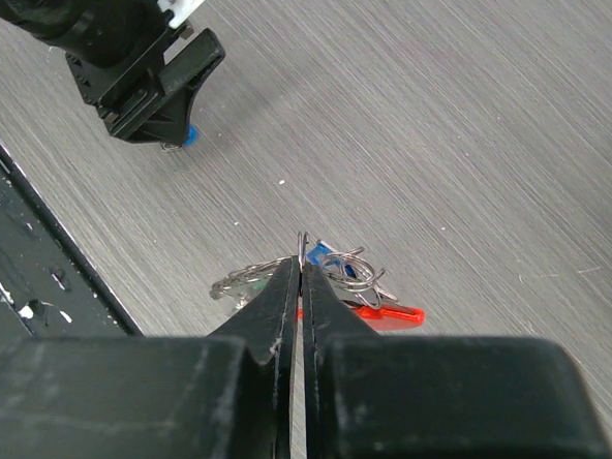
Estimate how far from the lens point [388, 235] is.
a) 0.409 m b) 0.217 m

a

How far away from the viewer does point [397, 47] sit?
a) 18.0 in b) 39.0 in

a

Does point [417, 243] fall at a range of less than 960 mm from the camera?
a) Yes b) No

a

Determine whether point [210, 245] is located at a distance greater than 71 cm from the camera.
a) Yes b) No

b

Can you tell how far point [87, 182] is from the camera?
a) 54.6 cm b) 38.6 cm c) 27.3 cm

b

